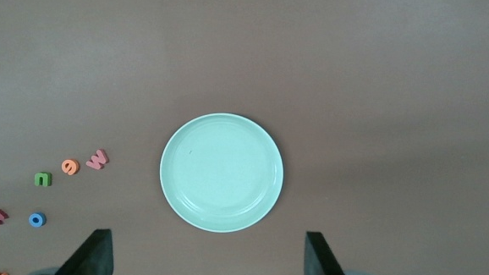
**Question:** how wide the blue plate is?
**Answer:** The blue plate is approximately 7.8 inches in width.

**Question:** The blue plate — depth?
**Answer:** The blue plate lies at roughly 21.5 inches from the camera.

